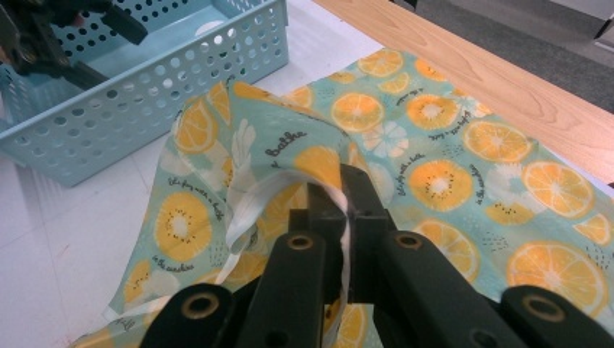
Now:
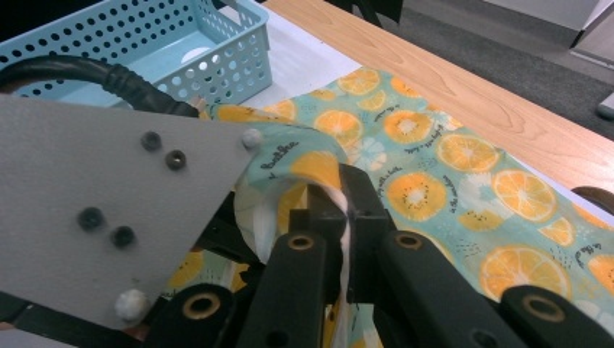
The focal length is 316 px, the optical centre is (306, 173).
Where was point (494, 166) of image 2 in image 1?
[525, 156]
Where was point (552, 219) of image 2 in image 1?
[588, 215]
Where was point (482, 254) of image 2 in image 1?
[510, 249]
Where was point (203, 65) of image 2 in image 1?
[218, 39]
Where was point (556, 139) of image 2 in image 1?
[592, 131]
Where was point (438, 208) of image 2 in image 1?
[463, 198]
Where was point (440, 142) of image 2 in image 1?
[467, 130]
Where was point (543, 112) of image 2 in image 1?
[578, 101]
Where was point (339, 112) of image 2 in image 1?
[359, 95]
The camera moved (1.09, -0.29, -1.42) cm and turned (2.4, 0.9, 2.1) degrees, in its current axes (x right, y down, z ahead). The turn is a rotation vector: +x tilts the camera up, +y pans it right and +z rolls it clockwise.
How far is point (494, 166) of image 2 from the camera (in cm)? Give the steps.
Match in image 1: (525, 156)
Lens distortion: small
Corrected for the turn = (525, 156) rotated by (-2.4, -0.9, -2.1) degrees = (517, 162)
Disparity in x = 517 − 494 = 23 px
Pixels from centre = 517 − 306 = 211 px
Depth = (focal length × move right − pixels from centre × move ahead) / disparity = (316 × 1.09 − 211 × (-1.42)) / 23 = (344.44 − (-299.62)) / 23 = 644.06 / 23 = 28.0 cm
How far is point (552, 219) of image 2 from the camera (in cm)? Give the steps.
Match in image 1: (588, 215)
Lens distortion: small
Corrected for the turn = (588, 215) rotated by (-2.4, -0.9, -2.1) degrees = (582, 218)
Disparity in x = 582 − 552 = 30 px
Pixels from centre = 582 − 306 = 276 px
Depth = (focal length × move right − pixels from centre × move ahead) / disparity = (316 × 1.09 − 276 × (-1.42)) / 30 = (344.44 − (-391.92)) / 30 = 736.36 / 30 = 24.5 cm
